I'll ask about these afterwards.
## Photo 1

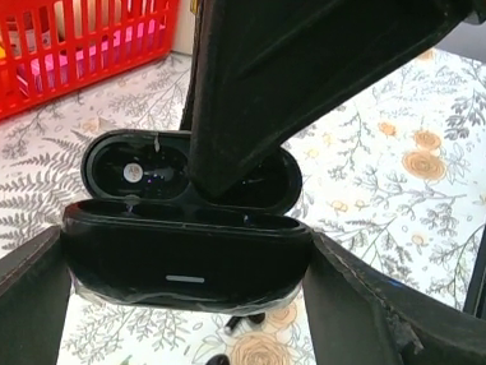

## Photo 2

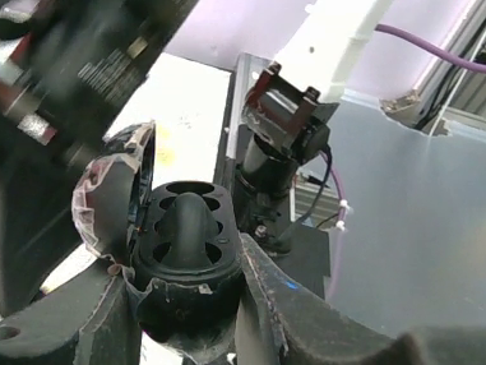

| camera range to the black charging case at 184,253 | 10.4 cm |
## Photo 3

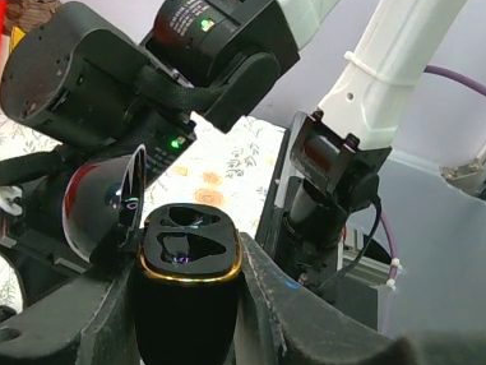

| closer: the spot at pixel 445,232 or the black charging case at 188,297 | the black charging case at 188,297 |
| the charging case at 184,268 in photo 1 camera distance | 12.9 cm |
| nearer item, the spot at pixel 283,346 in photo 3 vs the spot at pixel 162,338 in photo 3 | the spot at pixel 283,346 in photo 3 |
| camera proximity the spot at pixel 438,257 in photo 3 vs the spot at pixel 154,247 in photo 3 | the spot at pixel 154,247 in photo 3 |
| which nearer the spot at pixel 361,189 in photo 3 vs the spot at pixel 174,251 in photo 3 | the spot at pixel 174,251 in photo 3 |
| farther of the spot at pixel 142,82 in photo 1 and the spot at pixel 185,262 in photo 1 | the spot at pixel 142,82 in photo 1 |
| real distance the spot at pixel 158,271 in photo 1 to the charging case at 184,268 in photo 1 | 0.7 cm |
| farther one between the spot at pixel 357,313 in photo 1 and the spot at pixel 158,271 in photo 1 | the spot at pixel 158,271 in photo 1 |
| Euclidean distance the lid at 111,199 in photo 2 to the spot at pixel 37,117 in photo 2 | 11.7 cm |
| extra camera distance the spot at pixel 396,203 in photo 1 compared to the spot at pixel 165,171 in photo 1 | 29.9 cm |
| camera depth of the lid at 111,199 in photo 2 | 9.9 cm |
